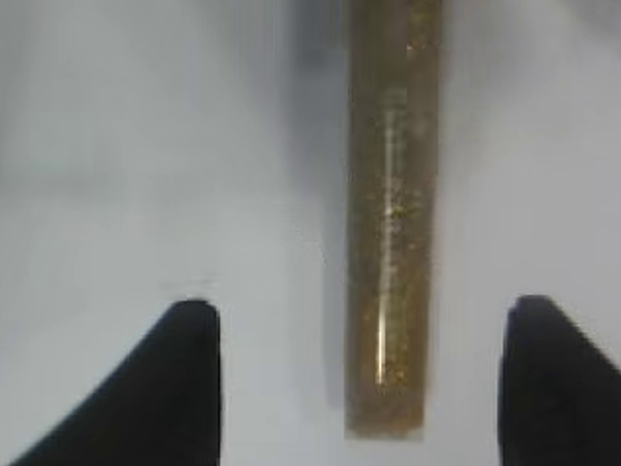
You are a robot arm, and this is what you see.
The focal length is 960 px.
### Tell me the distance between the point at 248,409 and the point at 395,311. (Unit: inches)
1.6

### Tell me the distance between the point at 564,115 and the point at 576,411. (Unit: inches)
2.9

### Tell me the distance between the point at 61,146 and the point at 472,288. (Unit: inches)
2.9

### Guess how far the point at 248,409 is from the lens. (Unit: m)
0.182

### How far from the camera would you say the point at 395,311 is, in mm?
158

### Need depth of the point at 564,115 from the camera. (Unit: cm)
15.4

